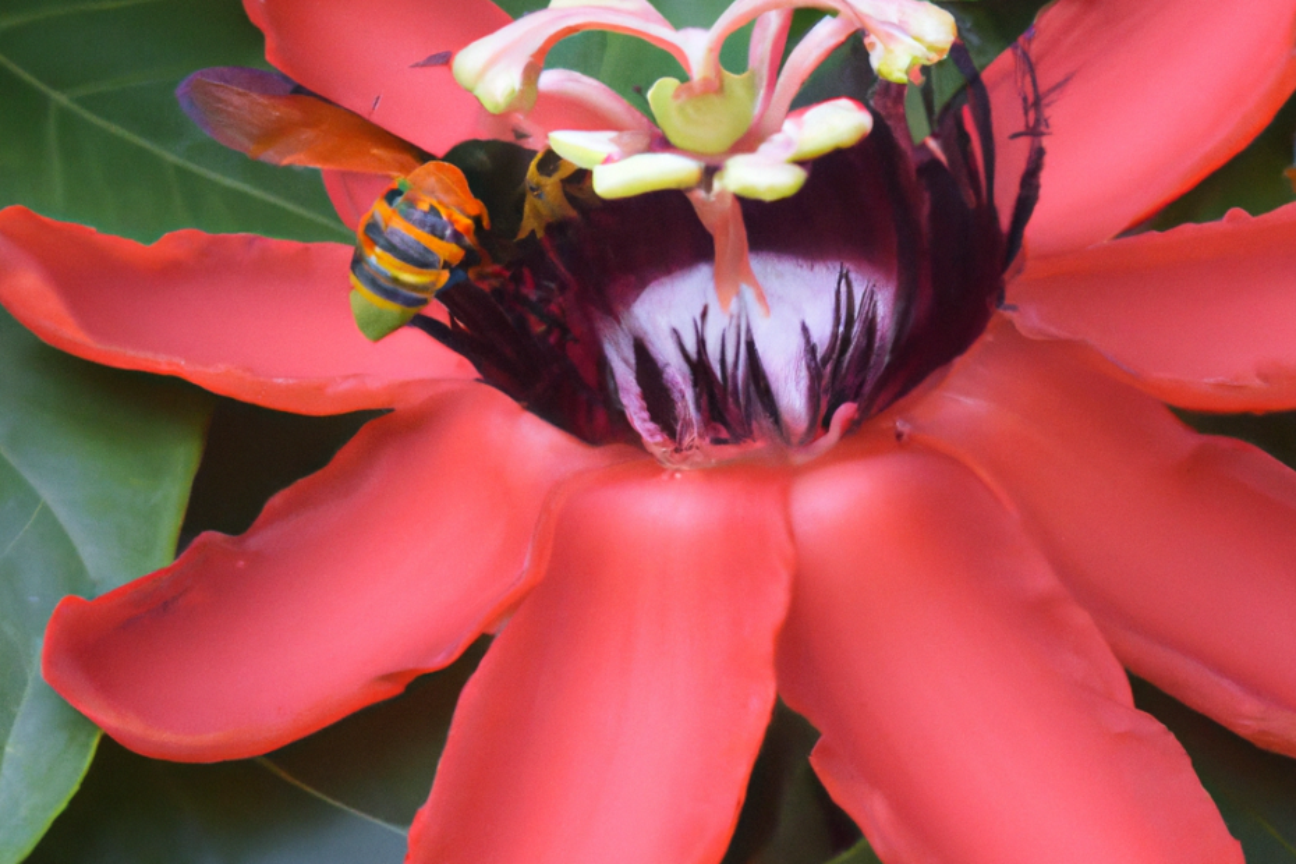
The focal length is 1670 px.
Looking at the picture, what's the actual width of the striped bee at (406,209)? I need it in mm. Approximately 12 mm.
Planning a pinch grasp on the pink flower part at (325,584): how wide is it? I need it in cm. Approximately 1.5 cm.
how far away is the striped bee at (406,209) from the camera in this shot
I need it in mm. Approximately 104 mm.
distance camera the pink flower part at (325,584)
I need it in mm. Approximately 111 mm.
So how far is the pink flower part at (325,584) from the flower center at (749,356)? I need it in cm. Approximately 3.2 cm.
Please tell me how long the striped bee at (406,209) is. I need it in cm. Approximately 2.5 cm.
